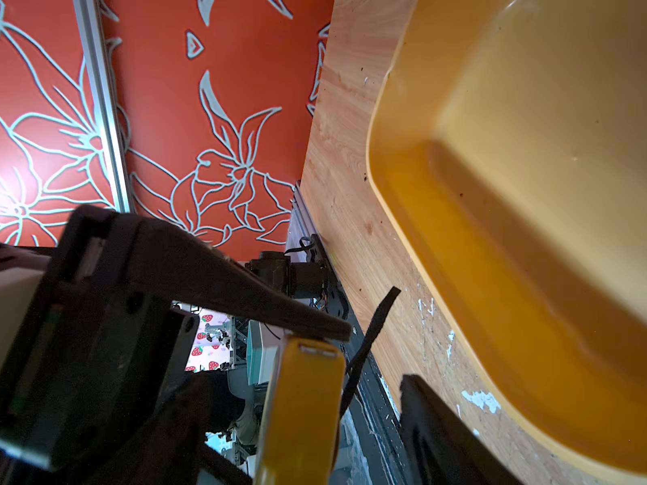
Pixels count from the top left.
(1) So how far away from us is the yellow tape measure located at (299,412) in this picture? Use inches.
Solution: 3.4
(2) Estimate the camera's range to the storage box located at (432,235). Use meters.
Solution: 0.205
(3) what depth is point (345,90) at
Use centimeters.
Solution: 45.5
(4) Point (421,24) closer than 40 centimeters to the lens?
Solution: yes
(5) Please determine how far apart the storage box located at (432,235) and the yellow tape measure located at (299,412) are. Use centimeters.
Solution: 15.8
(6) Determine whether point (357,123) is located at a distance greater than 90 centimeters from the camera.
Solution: no
